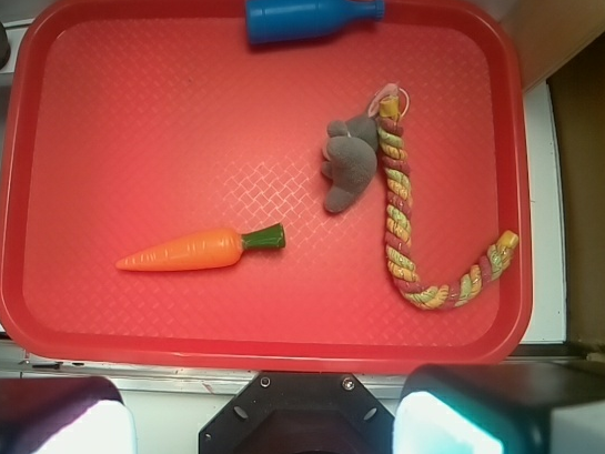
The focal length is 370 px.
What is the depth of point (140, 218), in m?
0.290
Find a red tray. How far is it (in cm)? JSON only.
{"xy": [135, 131], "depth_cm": 29.4}
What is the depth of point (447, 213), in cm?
28.2
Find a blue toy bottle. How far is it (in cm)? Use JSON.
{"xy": [309, 17], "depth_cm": 26.9}
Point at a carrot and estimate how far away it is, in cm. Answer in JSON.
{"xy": [199, 250], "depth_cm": 26.7}
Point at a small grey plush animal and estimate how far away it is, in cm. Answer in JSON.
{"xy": [349, 164], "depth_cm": 24.3}
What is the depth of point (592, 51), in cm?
24.4
